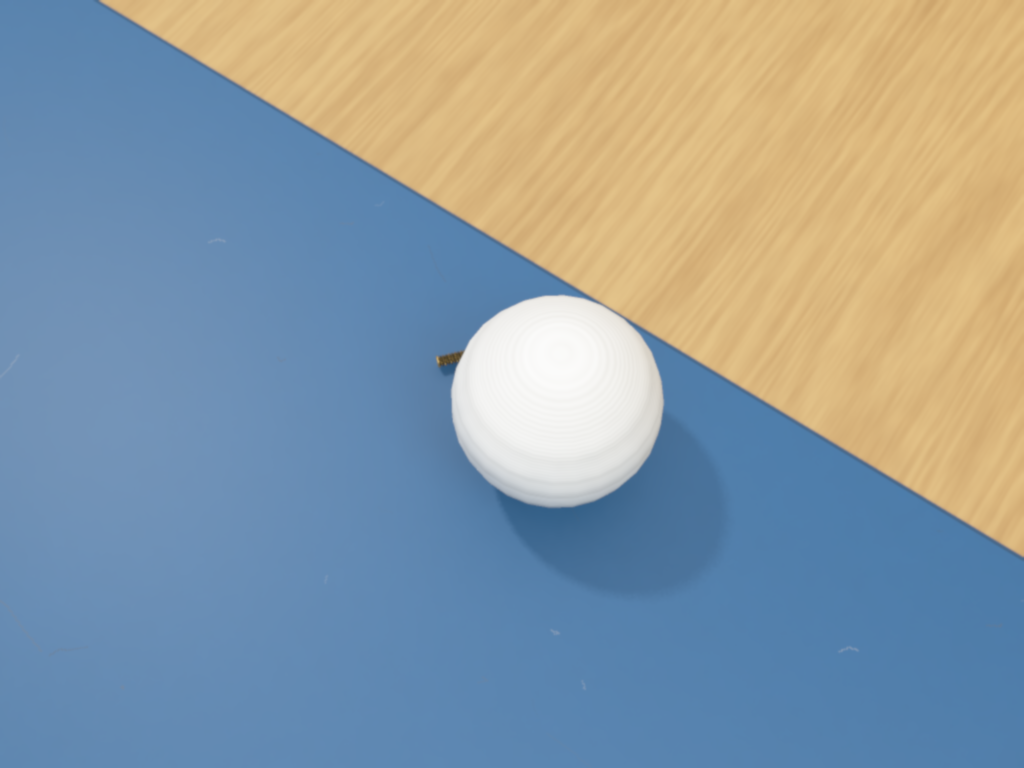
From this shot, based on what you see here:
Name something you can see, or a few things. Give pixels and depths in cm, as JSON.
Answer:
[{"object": "ball", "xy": [557, 401], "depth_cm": 23.1}]

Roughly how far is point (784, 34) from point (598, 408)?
4.162 feet

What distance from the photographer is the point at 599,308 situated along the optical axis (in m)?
0.246

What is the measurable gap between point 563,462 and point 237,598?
77mm

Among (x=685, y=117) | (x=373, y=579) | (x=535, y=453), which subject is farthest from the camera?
(x=685, y=117)

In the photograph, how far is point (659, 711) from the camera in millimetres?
247

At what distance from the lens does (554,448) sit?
0.233 metres

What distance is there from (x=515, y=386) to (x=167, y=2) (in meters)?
1.325

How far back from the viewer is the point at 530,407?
0.232 metres

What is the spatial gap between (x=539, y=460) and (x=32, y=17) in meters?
0.196

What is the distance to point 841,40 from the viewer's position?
1.395 m

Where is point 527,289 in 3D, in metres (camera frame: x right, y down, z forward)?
(0.004, -0.022, 0.290)

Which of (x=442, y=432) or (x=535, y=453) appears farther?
(x=442, y=432)

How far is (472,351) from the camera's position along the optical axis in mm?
244

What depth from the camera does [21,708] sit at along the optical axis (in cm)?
24.7

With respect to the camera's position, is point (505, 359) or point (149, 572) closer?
point (505, 359)

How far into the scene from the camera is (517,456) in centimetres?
23.6

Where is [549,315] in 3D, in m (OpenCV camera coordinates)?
(0.007, -0.013, 0.240)
